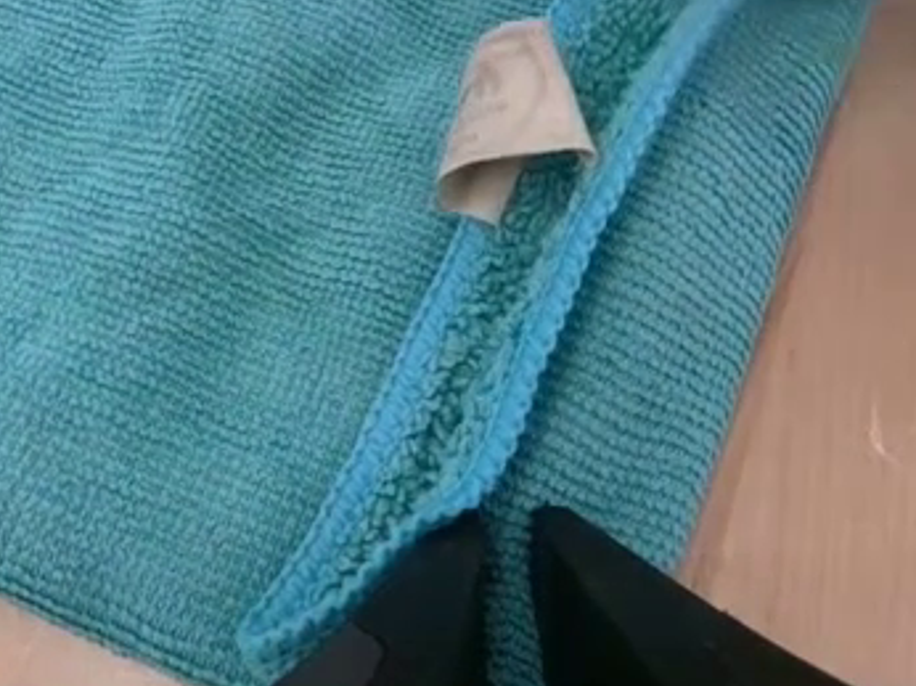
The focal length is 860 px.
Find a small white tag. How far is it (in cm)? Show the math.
Location: (501, 123)
Edges: (449, 144), (572, 95)
Size in pixels = √((572 − 449)² + (144 − 95)²) = 132 px
Physical size ≈ 1.9 cm
Distance from the camera = focal length × physical size / size in pixels = 860 × 1.9 / 132 = 12.4 cm
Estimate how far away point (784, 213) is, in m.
0.123
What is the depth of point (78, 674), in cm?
10.4
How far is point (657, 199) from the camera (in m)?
0.120
